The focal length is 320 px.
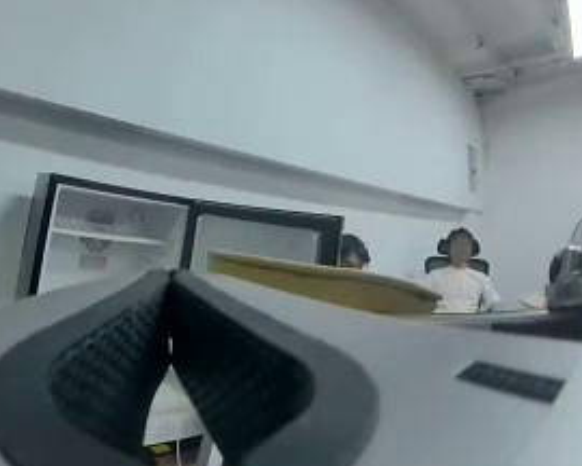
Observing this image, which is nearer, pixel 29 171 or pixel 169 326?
pixel 169 326

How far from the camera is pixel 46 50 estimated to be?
2.303 ft

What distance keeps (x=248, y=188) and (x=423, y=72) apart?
243.1 cm

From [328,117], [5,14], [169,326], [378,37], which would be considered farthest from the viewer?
[378,37]

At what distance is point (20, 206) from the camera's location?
34.49 inches

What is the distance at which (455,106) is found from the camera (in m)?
3.842

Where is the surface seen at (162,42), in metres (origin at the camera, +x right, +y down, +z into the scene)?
(-0.455, -0.717, 1.025)

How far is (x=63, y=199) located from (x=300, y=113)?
126.0 cm

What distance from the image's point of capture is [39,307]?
73 mm

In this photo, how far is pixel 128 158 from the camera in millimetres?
1166

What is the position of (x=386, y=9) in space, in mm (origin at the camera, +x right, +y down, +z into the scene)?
(973, -1802, 2508)

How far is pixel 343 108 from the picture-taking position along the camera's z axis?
1985 millimetres

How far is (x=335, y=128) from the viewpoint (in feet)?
6.288

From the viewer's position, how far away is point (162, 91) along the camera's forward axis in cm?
105.8

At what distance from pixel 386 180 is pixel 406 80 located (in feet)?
3.203

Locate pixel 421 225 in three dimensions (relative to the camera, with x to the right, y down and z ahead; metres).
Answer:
(1.260, -0.031, 3.397)

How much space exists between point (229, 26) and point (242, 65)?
0.641 ft

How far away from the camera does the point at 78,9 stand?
750 millimetres

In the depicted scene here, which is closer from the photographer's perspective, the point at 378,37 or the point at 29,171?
the point at 29,171

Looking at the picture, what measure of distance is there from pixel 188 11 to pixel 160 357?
140.6 cm

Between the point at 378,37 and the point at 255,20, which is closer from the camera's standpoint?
the point at 255,20

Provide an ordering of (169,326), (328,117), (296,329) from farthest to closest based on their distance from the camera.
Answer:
(328,117), (169,326), (296,329)

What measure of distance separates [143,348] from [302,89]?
5.819 ft
